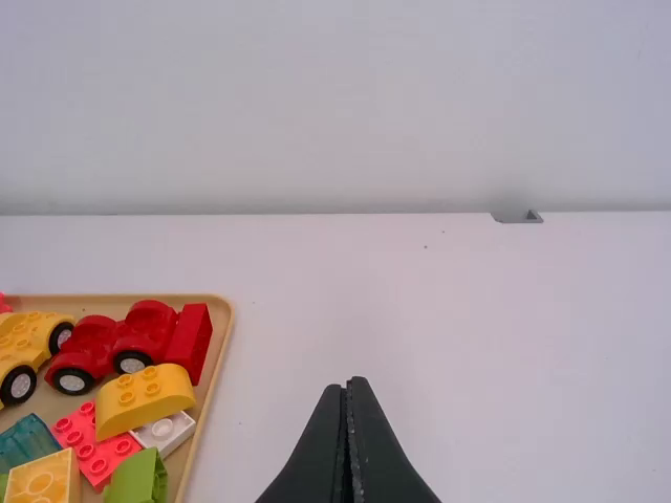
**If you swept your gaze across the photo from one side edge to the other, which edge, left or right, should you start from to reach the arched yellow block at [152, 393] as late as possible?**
right

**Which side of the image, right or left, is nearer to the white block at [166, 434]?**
left

